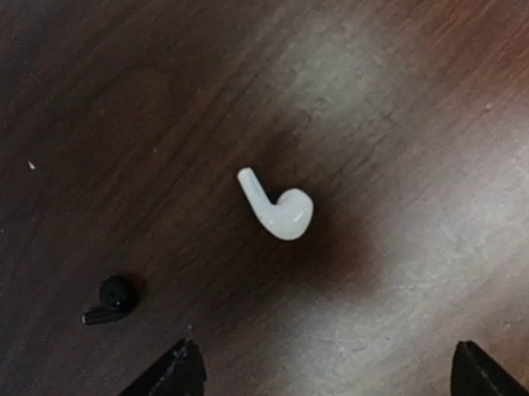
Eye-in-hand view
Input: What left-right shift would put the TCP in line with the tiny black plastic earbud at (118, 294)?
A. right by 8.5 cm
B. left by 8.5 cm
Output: B
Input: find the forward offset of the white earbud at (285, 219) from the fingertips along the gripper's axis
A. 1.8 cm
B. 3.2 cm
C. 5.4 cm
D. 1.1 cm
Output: C
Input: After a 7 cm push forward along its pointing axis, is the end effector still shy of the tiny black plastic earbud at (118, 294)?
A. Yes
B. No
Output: B
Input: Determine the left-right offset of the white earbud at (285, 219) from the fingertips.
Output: Left by 1.5 cm
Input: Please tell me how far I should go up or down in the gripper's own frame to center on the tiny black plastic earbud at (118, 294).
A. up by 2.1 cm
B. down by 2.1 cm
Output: B
